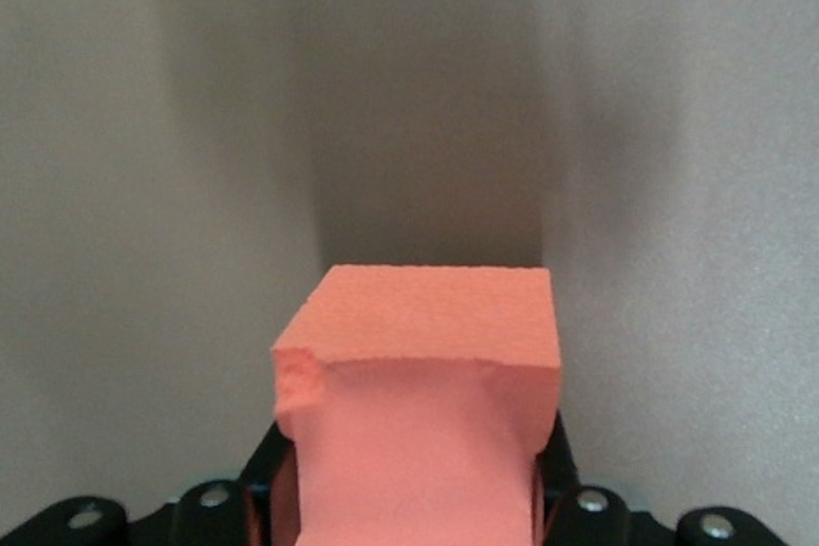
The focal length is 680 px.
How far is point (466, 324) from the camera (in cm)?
14.7
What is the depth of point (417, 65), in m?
0.189
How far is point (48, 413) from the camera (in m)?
0.256
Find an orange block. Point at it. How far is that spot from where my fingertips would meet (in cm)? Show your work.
Where the fingertips would meet: pixel (421, 463), depth ≈ 16.4 cm
Orange block: pixel (417, 373), depth ≈ 13.3 cm
Ahead = object depth − fingertip depth = 13.3 − 16.4 = -3.1 cm
Right of the fingertips ≈ 0.1 cm
Down from the fingertips ≈ -3.0 cm
Straight-line distance = √(ahead² + right² + down²) = √((-3.1)² + 0.1² + (-3.0)²) = 4.3 cm
